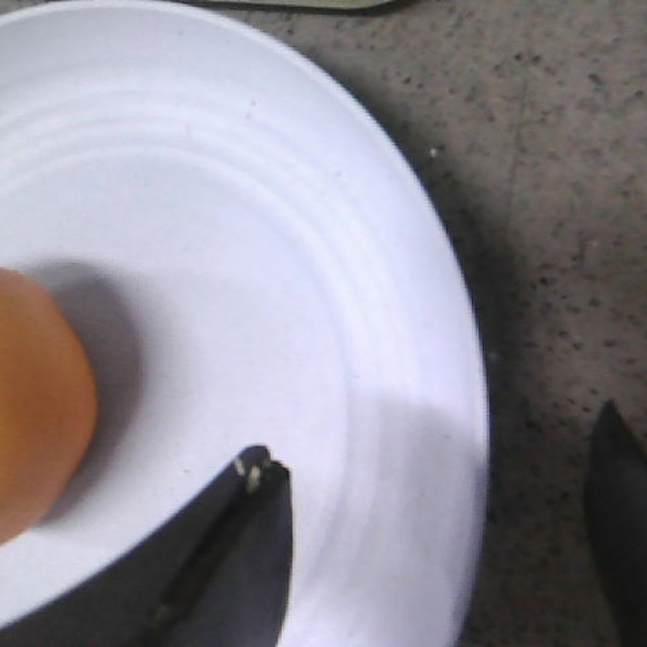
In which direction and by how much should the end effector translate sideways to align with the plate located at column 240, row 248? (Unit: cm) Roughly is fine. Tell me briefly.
Something like 5 centimeters left.
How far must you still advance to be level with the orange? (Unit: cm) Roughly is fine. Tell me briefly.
4 centimeters ahead.
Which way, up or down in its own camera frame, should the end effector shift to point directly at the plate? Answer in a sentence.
I'd say up.
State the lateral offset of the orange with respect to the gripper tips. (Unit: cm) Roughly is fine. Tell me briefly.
9 centimeters left to line up with the orange.
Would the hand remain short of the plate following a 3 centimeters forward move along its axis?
Yep.
